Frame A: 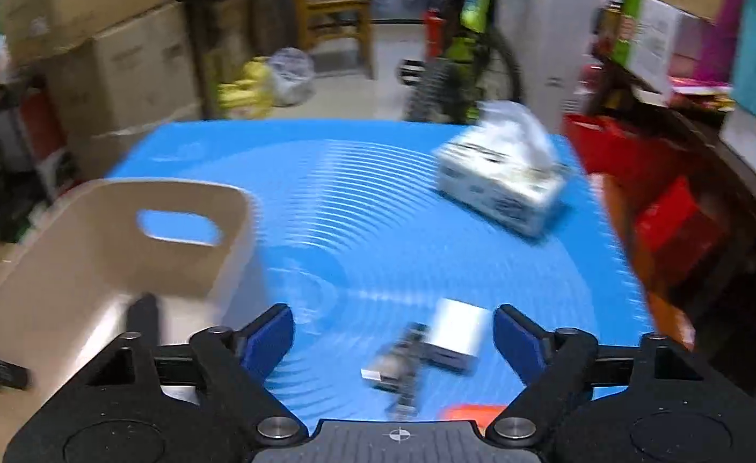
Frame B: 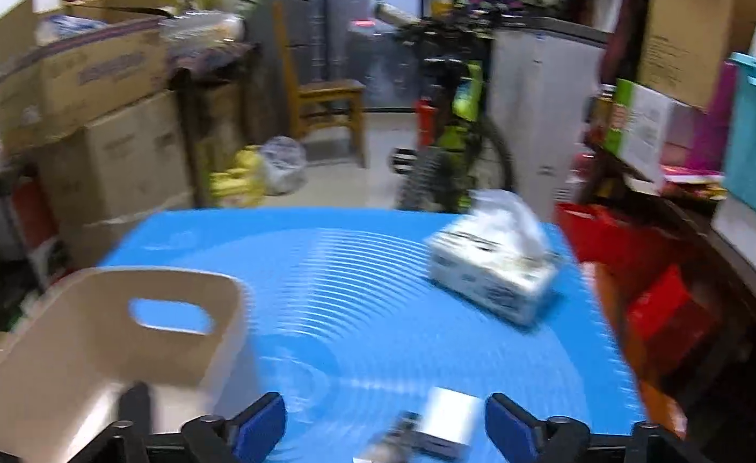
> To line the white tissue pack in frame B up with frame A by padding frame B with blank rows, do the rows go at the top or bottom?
bottom
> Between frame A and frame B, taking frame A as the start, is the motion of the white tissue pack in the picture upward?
no
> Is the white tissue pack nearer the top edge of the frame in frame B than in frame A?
no
